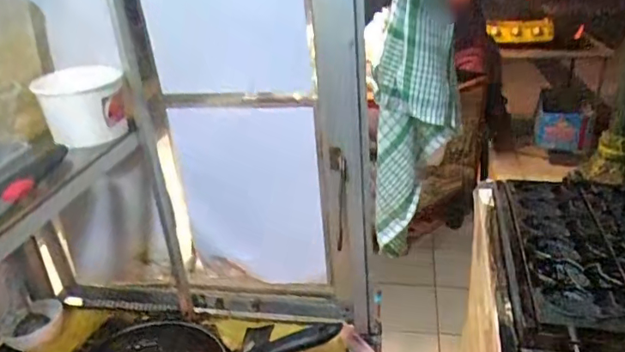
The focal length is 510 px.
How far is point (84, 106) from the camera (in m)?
0.601
